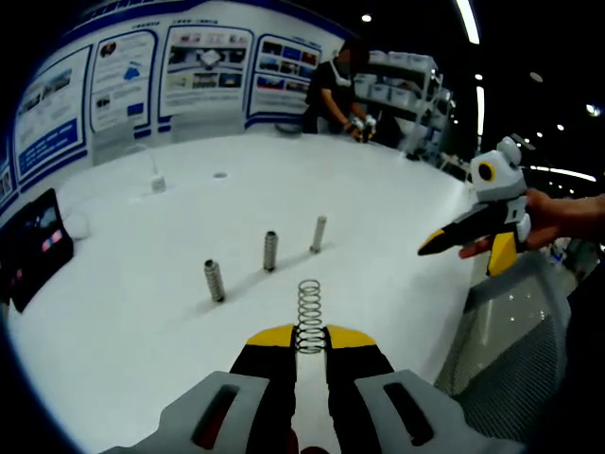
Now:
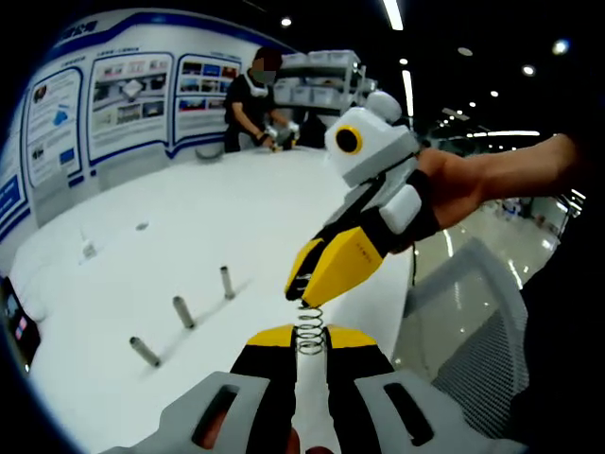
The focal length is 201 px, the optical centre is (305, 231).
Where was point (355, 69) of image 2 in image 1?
[433, 76]
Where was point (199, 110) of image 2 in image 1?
[277, 89]
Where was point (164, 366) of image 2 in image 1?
[230, 304]
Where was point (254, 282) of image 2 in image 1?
[339, 243]
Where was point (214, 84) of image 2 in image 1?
[293, 67]
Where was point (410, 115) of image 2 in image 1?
[479, 134]
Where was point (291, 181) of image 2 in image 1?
[370, 169]
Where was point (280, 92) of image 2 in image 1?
[359, 86]
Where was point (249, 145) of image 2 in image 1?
[325, 130]
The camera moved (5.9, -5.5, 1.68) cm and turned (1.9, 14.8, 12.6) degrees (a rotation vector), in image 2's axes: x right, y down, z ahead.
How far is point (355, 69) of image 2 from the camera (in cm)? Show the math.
Match in image 1: (433, 76)
Lens distortion: too large to triangulate
Depth ~ 185.3 cm
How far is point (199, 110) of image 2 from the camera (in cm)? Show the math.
Match in image 1: (277, 89)
Lens distortion: too large to triangulate
Depth ~ 180.3 cm
